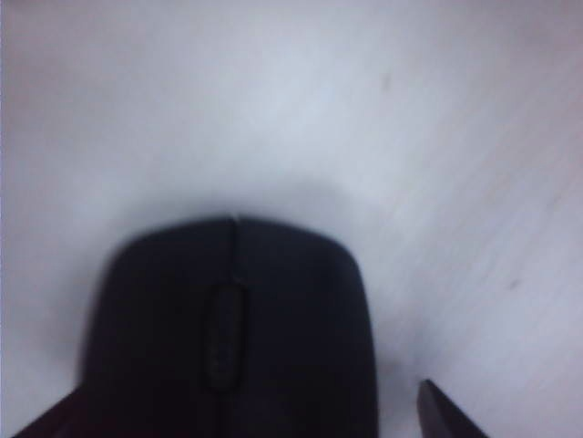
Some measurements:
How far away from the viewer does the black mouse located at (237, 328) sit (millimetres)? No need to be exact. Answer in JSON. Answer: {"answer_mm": 92}
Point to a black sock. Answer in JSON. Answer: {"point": null}
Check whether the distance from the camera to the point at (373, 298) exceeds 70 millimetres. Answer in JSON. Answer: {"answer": true}
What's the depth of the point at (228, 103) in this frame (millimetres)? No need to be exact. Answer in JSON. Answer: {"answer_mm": 107}
